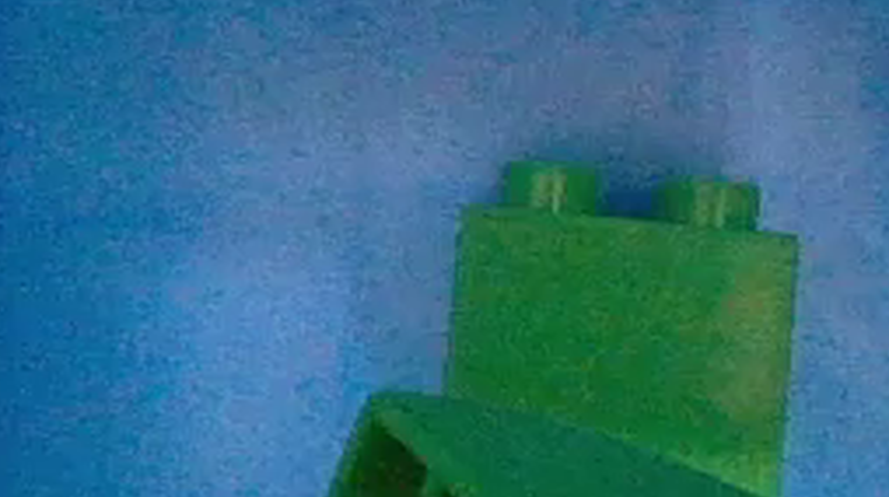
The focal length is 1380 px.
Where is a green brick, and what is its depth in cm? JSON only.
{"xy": [642, 330], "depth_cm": 12.5}
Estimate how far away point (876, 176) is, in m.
0.16
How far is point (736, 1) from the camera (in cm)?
16.0
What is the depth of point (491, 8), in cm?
15.9
